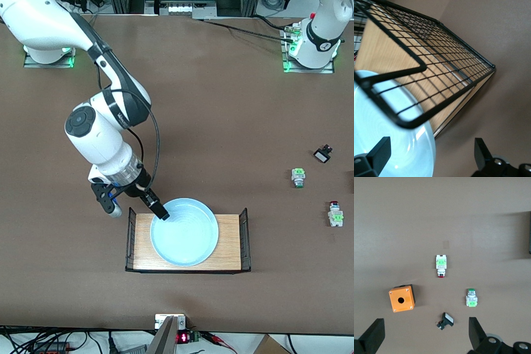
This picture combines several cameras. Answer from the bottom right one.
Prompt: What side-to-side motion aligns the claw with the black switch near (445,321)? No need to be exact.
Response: right 4 cm

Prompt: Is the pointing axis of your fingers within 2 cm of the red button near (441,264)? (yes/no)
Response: no

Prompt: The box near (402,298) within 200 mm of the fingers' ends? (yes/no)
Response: no

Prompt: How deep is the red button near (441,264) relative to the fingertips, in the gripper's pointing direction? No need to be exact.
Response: 35 cm

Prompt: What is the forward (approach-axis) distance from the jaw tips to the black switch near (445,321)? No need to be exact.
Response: 35 cm

